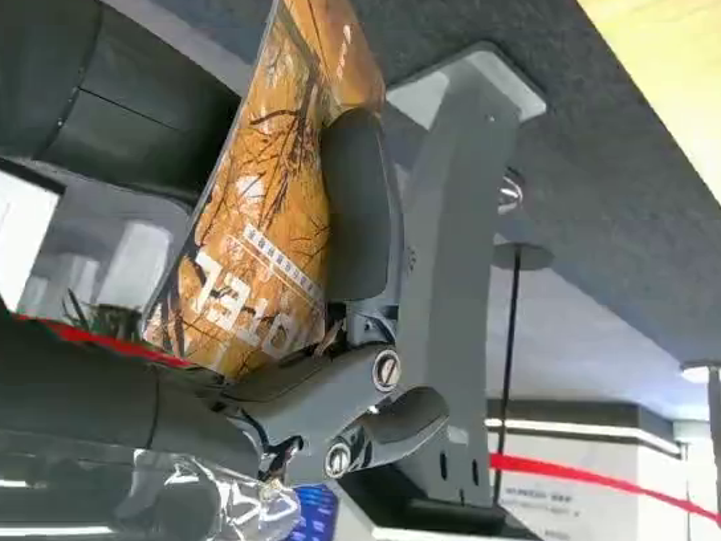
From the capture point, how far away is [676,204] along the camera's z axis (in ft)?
6.173

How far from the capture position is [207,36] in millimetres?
1452

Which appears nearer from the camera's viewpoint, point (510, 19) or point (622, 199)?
point (510, 19)

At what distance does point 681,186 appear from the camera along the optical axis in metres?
1.776

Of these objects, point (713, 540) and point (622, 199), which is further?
point (713, 540)

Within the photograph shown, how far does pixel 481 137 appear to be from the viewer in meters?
1.378

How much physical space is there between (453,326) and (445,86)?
24.55 inches

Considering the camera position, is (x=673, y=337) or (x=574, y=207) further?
(x=673, y=337)

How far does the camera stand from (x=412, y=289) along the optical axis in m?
1.240

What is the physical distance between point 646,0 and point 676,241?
2.124 metres

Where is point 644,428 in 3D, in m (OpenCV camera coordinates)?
(2.442, 1.366, 5.060)

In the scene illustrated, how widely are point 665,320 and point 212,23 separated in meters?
2.620

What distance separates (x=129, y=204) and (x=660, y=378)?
12.103 ft

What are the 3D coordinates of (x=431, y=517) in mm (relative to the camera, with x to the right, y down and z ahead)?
(124, 439, 1029)

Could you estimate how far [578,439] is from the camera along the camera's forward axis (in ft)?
17.426

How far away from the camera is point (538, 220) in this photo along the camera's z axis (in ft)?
7.048

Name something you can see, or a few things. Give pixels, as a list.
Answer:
- card (265, 222)

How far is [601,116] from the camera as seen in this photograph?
1.516 meters
